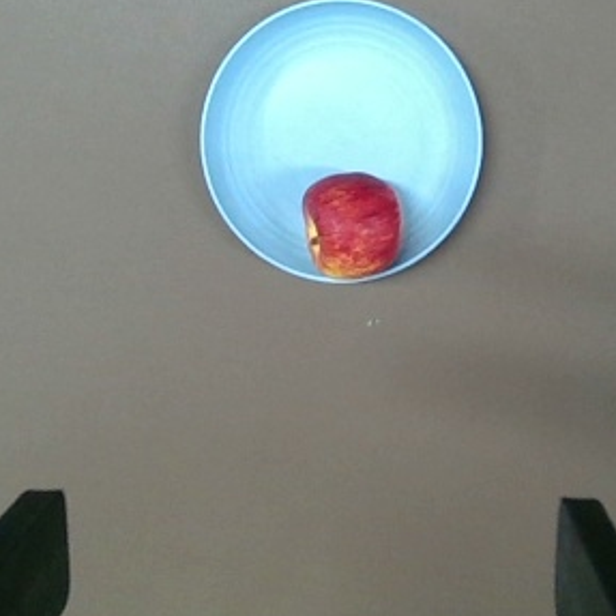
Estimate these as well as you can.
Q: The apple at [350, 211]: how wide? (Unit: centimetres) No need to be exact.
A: 6 centimetres.
